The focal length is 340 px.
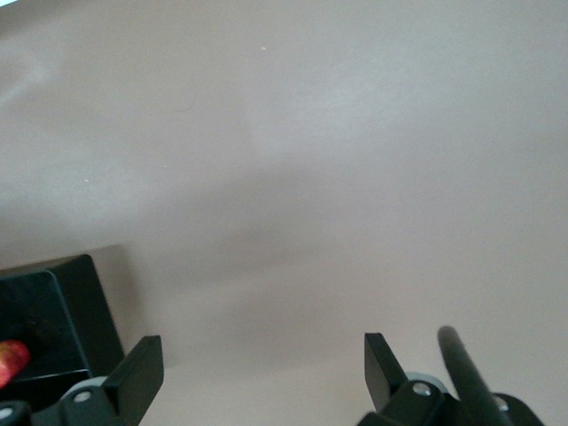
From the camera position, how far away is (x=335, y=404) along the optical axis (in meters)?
0.633

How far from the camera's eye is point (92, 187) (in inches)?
22.74

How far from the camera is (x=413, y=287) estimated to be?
575 mm

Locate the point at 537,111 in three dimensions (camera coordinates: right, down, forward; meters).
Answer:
(0.372, -0.153, 0.504)

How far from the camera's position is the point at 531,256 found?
0.550m

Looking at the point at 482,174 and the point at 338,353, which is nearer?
the point at 482,174

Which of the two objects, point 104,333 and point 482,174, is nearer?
point 482,174

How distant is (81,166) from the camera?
1.875ft

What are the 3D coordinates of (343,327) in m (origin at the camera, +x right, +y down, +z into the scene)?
(0.099, 0.197, 0.599)

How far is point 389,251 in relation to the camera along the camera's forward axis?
56.5cm

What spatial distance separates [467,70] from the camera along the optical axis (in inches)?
19.66

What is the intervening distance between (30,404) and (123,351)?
0.565ft

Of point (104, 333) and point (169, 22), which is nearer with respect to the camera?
point (169, 22)

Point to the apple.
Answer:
(11, 359)

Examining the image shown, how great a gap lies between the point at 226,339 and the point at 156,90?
1.448ft

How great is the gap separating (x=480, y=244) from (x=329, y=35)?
0.403 m

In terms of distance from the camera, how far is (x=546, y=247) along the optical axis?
54.5 cm

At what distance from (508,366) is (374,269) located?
29.6 centimetres

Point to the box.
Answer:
(62, 311)
